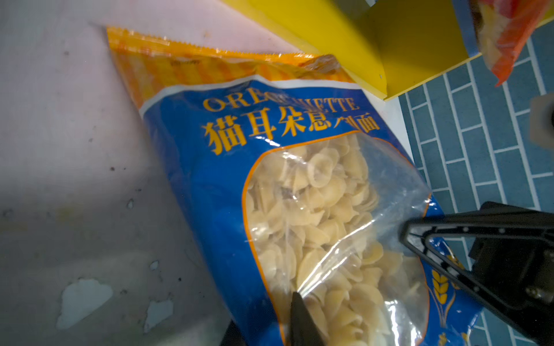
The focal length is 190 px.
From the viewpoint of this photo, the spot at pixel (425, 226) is 0.12 metres away.
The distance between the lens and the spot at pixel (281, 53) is 0.22 metres.
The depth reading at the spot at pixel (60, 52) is 0.10 metres.
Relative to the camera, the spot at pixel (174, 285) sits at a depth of 0.12 metres.
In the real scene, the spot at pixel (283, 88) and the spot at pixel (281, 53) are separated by 0.13 metres, point to point.
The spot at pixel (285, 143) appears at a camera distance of 0.10 metres.
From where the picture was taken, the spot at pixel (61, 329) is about 0.09 metres away.
